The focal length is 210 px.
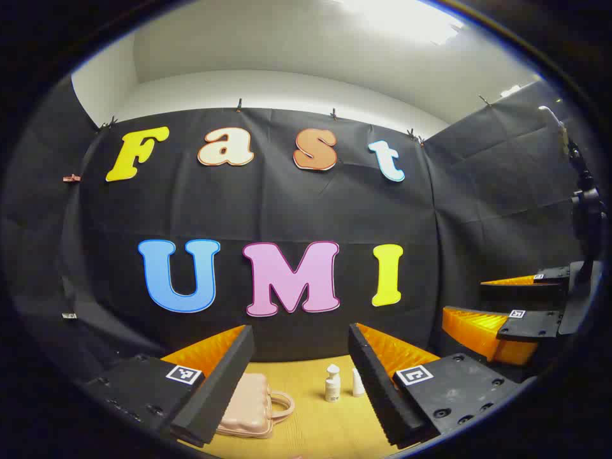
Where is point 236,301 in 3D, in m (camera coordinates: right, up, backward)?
(-0.265, -0.309, -0.708)

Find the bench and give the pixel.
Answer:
[308,427]

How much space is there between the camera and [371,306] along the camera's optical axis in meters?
0.830

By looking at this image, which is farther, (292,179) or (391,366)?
(292,179)

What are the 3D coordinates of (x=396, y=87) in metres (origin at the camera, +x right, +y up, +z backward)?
(1.205, 2.185, -1.924)

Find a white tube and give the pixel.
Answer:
(357, 382)

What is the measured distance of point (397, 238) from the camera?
92.3cm

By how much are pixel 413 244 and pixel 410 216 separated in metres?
0.166

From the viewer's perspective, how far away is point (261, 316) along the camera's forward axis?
0.720m

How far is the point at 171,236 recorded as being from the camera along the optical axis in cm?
68.4

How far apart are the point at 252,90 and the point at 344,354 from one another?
2.548 m

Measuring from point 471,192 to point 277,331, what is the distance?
1.221 m

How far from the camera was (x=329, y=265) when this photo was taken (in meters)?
0.807

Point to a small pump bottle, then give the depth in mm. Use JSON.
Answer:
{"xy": [333, 384], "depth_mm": 433}

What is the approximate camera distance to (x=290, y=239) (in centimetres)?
79.9

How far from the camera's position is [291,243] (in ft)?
2.614

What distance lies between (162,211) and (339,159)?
83.8 cm

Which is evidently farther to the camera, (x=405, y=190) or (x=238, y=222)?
(x=405, y=190)

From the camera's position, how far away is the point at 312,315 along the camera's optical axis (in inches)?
30.27

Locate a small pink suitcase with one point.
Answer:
(248,408)

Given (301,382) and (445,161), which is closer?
(301,382)
